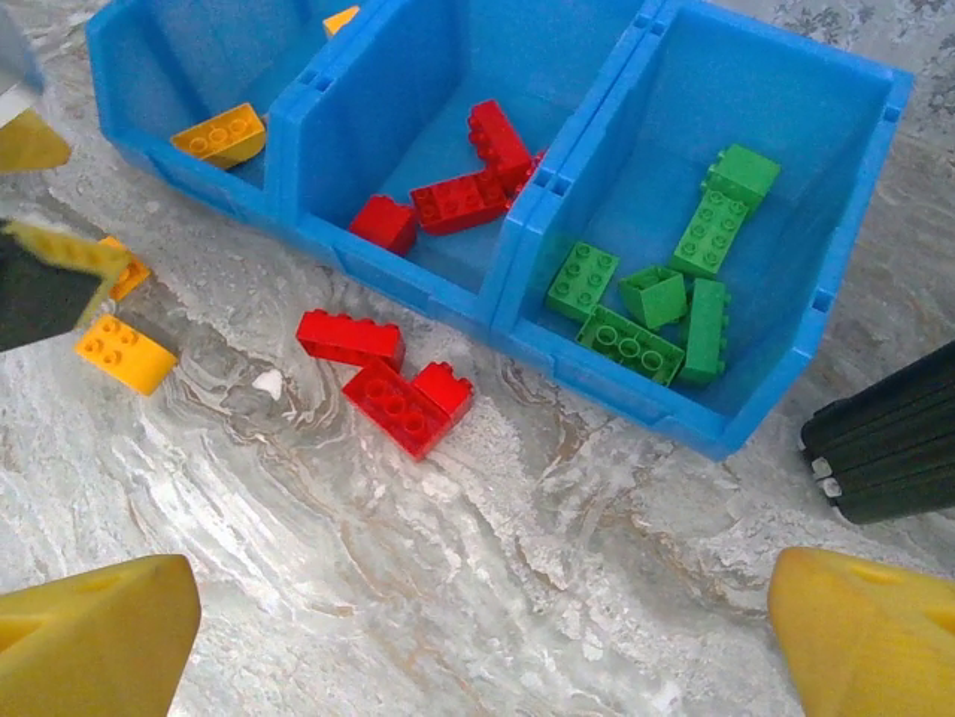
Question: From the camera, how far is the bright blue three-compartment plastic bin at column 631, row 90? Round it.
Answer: 33 cm.

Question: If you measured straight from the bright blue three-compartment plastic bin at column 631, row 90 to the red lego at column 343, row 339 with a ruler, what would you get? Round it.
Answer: 23 cm.

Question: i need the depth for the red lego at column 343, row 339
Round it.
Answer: 36 cm.

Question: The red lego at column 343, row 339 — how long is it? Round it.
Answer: 7 cm.

